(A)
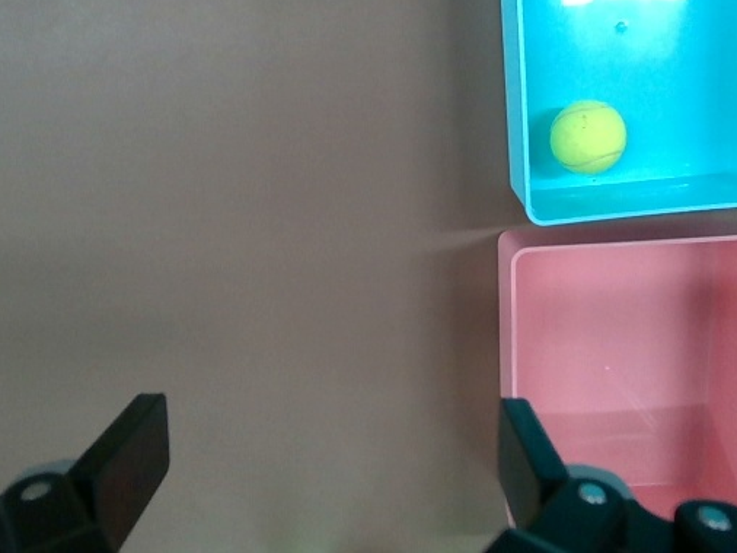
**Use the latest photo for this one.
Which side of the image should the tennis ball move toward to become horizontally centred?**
Left.

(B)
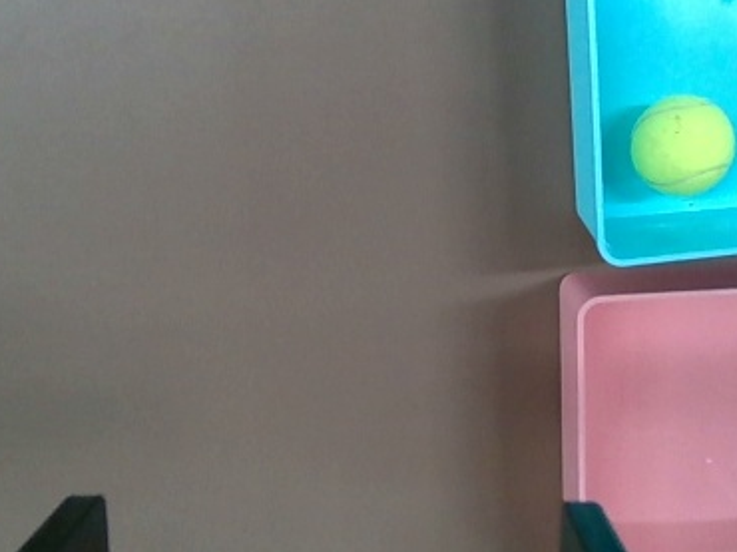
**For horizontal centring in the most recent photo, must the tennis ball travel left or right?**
Left.

